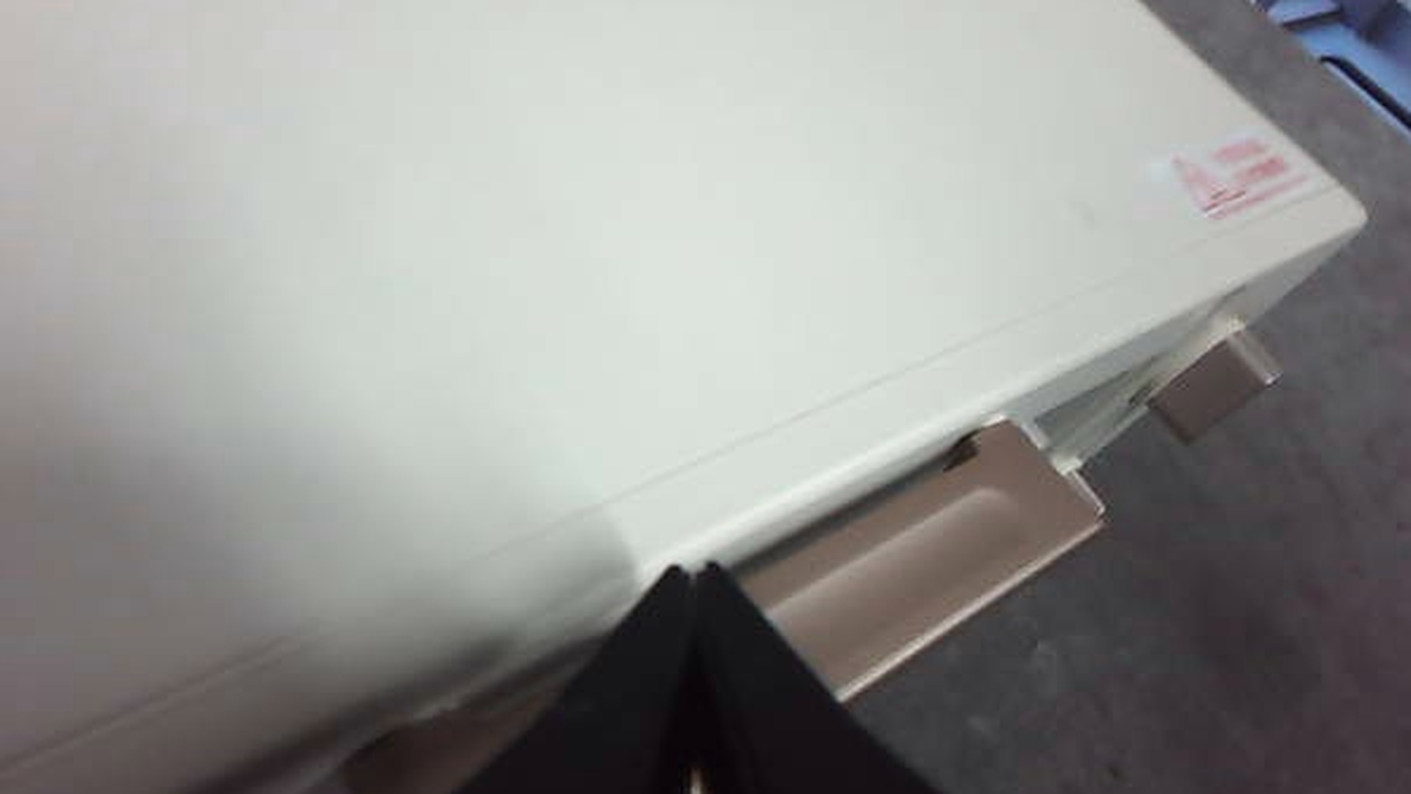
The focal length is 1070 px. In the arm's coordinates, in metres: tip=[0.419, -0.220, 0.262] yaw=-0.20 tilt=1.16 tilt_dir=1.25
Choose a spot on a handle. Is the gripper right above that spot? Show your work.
Handle: pixel (939, 558)
Spot straight below the gripper: (644, 706)
Gap right in the image ~ 0.054 m
Gap up in the image ~ 0.037 m
Image right, in the arm's axes = (cos(yaw), sin(yaw)) = (cos(-0.20), sin(-0.20)) = (0.980, -0.199)
Image up, in the arm's axes = (-sin(yaw), cos(yaw)) = (0.199, 0.980)
Move = gap right * image right + gap up * image up = 0.054 * (0.980, -0.199) + 0.037 * (0.199, 0.980) = (0.060, 0.026) m
Target = tip + move = (0.419, -0.220) + (0.060, 0.026) = (0.479, -0.194) m
Length of the move = sqrt(0.060**2 + 0.026**2) = 0.065 m
Lined up (within 0.02 m)? 0.065 >= 0.02, so no
